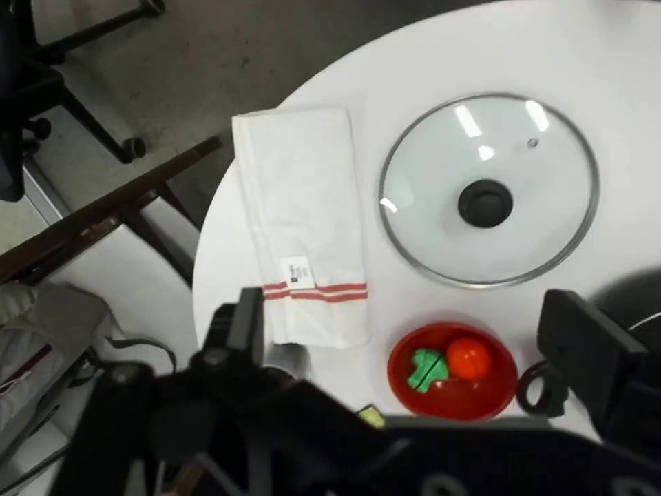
Prompt: What is the depth value of the bowl @ (x=459, y=408)? Tell me briefly.
Response: The camera sees the bowl @ (x=459, y=408) at a depth of 70.9cm.

Prompt: Tell me how far into the scene the point at (x=177, y=264) sits, measured from the camera. Tell me briefly.
Response: The depth at the point at (x=177, y=264) is 103.7cm.

Prompt: What distance separates the bowl @ (x=459, y=408) from the point at (x=451, y=82)? Answer in a sentence.
Response: As the crow flies, the bowl @ (x=459, y=408) to the point at (x=451, y=82) is 43.2cm.

Prompt: depth of the point at (x=451, y=82)
Answer in a sentence.
Response: The distance between the camera and the point at (x=451, y=82) comes out to 57.8cm.

Prompt: Taking the point at (x=459, y=211) as the reference, how far behind it is the point at (x=294, y=67) in depth? Answer in a sentence.
Response: Compared with the point at (x=459, y=211), the point at (x=294, y=67) is farther from the lens by 72.4cm.

